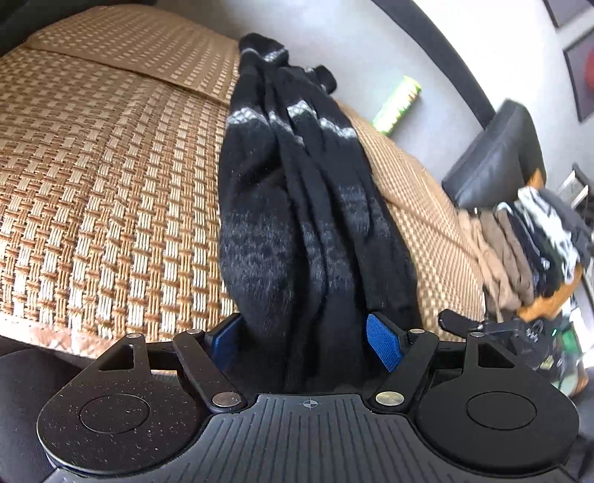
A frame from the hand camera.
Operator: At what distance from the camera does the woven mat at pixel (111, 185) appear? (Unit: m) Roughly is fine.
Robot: The depth is 0.14 m.
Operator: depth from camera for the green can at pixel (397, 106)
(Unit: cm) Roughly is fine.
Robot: Depth: 73 cm.
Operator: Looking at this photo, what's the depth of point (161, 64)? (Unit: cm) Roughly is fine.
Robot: It's 24 cm away.
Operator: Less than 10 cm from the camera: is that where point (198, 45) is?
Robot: no
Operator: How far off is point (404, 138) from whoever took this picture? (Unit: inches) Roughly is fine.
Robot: Its depth is about 35 in.
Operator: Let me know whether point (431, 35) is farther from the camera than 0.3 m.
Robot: yes
